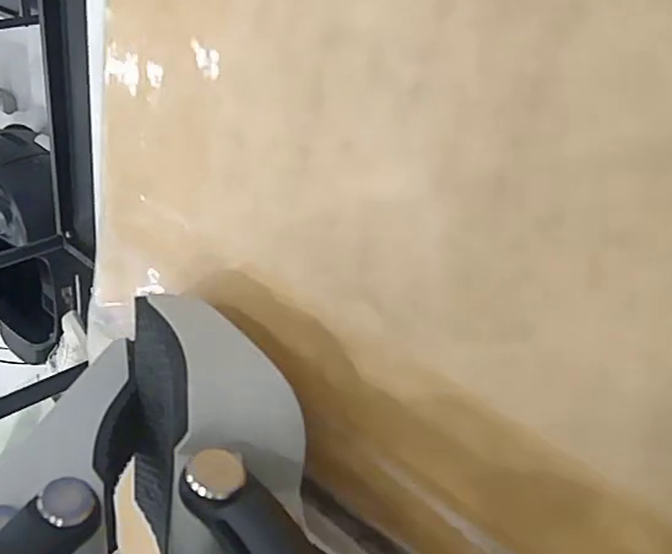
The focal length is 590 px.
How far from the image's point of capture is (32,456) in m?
0.084

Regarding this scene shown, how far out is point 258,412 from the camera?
92mm

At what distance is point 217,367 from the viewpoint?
3.69 inches

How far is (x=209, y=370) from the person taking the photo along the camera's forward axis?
93 mm

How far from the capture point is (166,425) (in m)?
0.096

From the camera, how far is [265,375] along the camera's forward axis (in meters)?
0.097

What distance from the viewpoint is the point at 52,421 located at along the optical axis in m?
0.091

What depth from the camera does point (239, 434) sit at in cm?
8.9
